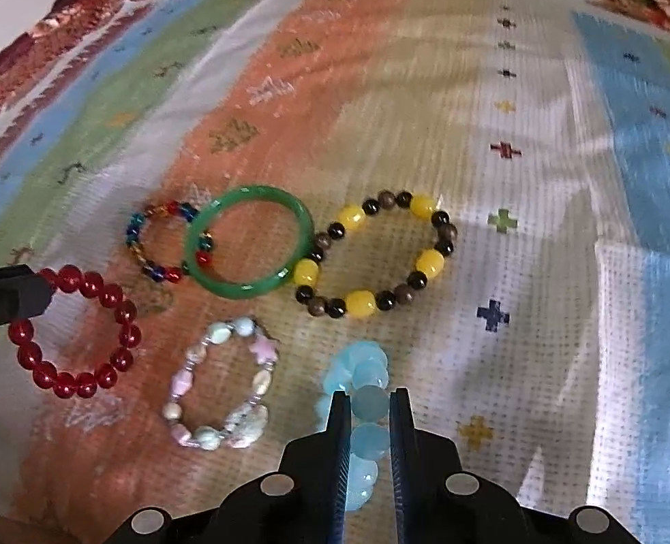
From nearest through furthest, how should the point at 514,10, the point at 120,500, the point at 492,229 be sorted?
1. the point at 120,500
2. the point at 492,229
3. the point at 514,10

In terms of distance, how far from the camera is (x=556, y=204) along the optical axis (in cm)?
21.6

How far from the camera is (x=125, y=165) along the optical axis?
0.978ft

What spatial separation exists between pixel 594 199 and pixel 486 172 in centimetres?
6.9

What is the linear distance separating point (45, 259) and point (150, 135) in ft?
0.433

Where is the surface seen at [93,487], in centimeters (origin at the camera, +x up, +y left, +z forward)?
(-10.3, 12.5, 16.4)

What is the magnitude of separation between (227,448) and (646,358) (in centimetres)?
20.4

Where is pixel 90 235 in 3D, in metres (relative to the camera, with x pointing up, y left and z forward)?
(0.028, 0.172, 0.259)

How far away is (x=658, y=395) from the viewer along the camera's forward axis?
0.148 metres

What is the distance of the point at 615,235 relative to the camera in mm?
196

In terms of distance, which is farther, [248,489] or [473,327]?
[473,327]

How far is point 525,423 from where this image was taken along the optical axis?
6.16 inches

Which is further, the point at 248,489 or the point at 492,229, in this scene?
the point at 492,229

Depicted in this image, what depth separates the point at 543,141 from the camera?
24.9 centimetres

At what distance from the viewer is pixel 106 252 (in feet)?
0.814

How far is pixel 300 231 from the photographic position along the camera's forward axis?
22.9cm

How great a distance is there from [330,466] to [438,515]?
0.086ft
